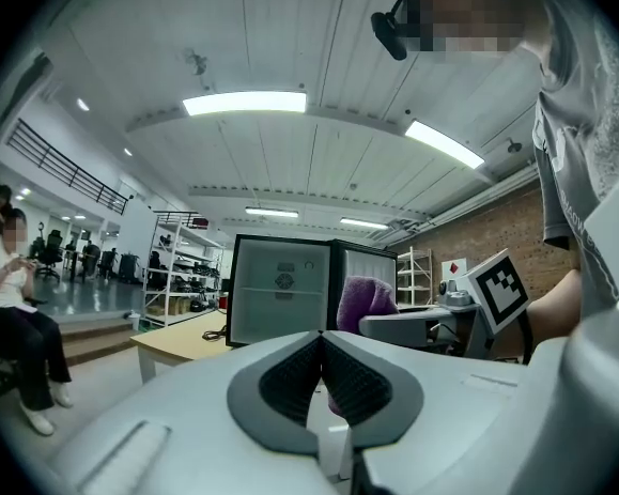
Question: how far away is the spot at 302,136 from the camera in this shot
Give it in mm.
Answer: 1878 mm

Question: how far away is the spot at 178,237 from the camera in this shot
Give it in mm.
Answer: 2412 mm

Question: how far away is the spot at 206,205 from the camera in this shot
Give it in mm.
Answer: 3628 mm

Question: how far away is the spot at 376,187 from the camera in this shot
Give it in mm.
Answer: 2790 mm

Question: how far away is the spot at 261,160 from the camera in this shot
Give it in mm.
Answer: 2377 mm

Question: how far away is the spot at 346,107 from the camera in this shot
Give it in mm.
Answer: 1402 mm

